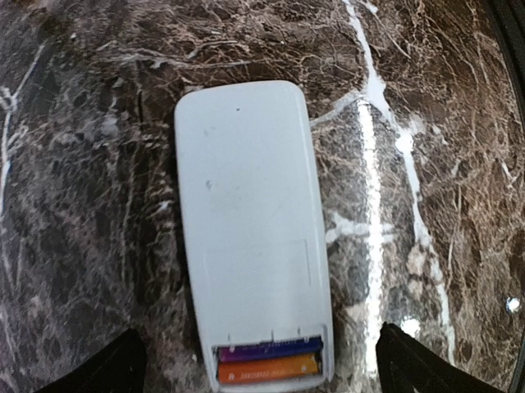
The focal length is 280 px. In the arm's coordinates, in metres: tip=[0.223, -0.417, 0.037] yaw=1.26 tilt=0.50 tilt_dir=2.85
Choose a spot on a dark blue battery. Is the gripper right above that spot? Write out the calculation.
Dark blue battery: pixel (268, 350)
Where the gripper would land: (262, 337)
Error right in the picture: about 0.002 m
Error up in the picture: about -0.008 m
Picture right, in the arm's axes = (cos(yaw), sin(yaw)) = (cos(1.26), sin(1.26)) = (0.306, 0.952)
Picture up, in the arm's axes = (-sin(yaw), cos(yaw)) = (-0.952, 0.306)
Move = error right * picture right + error up * picture up = 0.002 * (0.306, 0.952) + (-0.008) * (-0.952, 0.306) = (0.008, -0.001) m
Goal = tip + move = (0.223, -0.417) + (0.008, -0.001) = (0.231, -0.418) m
Distance to move = sqrt(0.008^2 + (-0.001)^2) = 0.008 m
Lined up (within 0.02 m)? 0.008 < 0.02, so yes
